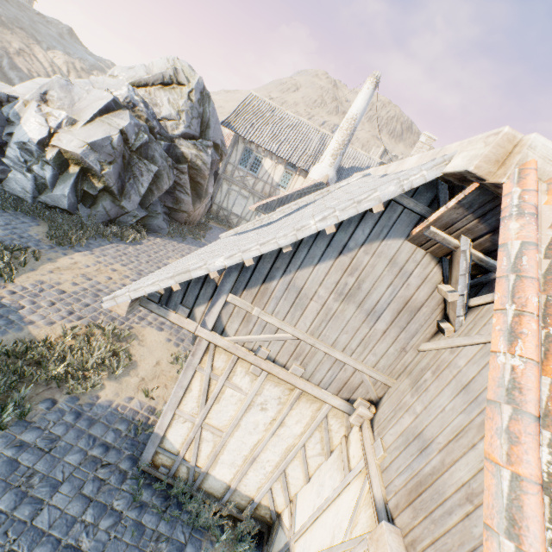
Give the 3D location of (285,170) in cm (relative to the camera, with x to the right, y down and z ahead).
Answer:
(67, -710, 1855)

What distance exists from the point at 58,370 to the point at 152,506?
3.00m

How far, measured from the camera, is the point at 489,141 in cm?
188

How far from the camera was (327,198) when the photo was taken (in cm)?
558

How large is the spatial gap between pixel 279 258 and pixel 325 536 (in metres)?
3.26

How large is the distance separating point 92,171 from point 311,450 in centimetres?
1191

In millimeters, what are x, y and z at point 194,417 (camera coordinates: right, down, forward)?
(-1212, 2110, 4105)

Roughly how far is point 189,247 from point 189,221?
2888 millimetres

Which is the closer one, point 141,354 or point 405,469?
point 405,469

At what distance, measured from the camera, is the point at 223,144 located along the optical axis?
1582 cm

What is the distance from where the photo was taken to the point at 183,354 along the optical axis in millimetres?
6992

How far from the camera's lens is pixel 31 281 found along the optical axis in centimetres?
695

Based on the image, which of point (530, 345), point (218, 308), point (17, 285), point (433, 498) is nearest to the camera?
point (530, 345)

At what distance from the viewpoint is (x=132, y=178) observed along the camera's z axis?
38.4ft

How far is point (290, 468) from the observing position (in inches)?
165

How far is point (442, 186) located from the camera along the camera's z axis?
2562 millimetres

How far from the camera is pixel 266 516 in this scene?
15.0 ft

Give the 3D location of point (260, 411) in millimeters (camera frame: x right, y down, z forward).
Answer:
(-215, 1937, 3936)

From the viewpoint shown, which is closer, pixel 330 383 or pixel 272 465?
pixel 330 383

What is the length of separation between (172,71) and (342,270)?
50.5 ft

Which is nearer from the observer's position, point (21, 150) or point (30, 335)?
point (30, 335)

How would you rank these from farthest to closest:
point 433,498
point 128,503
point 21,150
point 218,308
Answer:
1. point 21,150
2. point 128,503
3. point 218,308
4. point 433,498

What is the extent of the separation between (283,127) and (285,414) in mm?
19687
